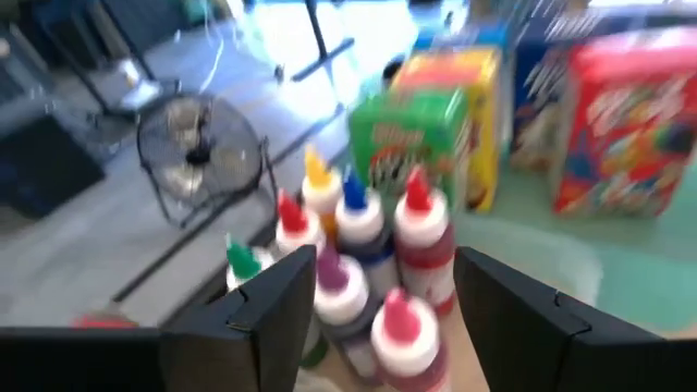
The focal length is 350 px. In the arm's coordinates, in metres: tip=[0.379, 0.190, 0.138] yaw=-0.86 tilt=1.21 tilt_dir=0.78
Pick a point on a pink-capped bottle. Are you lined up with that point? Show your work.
Pink-capped bottle: at (410, 350)
Where the gripper would land if lowered straight down: (397, 319)
Offset right in the picture ≈ 0.004 m
Offset up in the picture ≈ -0.005 m
Picture right, in the arm's axes = (cos(yaw), sin(yaw)) = (cos(-0.86), sin(-0.86)) = (0.652, -0.758)
Picture up, in the arm's axes = (-sin(yaw), cos(yaw)) = (0.758, 0.652)
Move = offset right × picture right + offset up × picture up = 0.004 × (0.652, -0.758) + (-0.005) × (0.758, 0.652) = (-0.001, -0.006) m
Goal = tip + move = (0.379, 0.190) + (-0.001, -0.006) = (0.378, 0.184) m
Length of the move = √((-0.001)² + (-0.006)²) = 0.006 m
Lined up (within 0.02 m)? 0.006 < 0.02, so yes
